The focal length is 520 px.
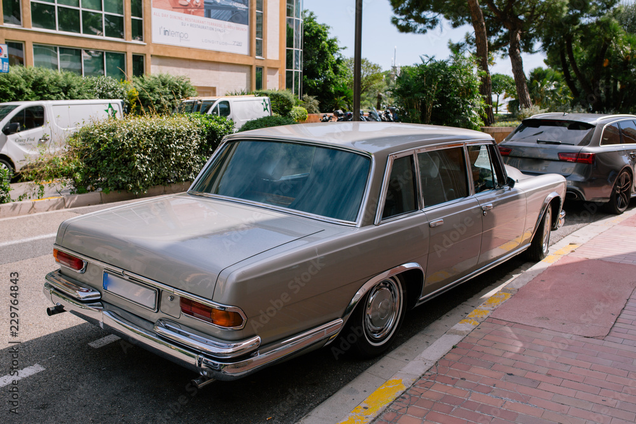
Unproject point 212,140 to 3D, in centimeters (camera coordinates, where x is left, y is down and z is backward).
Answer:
(235, -158, -1159)

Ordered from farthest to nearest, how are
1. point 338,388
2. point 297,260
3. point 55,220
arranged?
1. point 55,220
2. point 338,388
3. point 297,260

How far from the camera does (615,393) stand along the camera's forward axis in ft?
11.0

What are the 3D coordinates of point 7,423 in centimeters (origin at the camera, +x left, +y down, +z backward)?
(174, 119, -293)

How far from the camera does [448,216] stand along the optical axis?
4188 mm

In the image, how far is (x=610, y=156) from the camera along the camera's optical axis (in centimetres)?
866

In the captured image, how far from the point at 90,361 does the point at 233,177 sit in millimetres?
1682

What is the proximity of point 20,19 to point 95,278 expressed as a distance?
2303cm

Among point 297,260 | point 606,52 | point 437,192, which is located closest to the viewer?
point 297,260

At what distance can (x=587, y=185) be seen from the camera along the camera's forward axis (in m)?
8.39

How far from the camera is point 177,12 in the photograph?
90.9ft

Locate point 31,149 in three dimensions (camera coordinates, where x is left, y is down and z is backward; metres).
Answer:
(6.40, -1.39, -11.67)

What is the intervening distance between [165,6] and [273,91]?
23.4 feet

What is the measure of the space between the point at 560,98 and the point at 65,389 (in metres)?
37.9

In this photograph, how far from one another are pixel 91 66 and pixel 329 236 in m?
24.5

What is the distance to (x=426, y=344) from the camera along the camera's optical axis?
13.6 ft

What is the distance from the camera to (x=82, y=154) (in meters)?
9.74

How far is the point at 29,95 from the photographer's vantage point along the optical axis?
1800 centimetres

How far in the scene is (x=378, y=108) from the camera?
49406 millimetres

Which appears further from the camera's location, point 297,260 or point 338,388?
point 338,388

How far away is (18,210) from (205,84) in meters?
22.9

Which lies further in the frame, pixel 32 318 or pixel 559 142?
pixel 559 142

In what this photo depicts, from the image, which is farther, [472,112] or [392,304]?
[472,112]
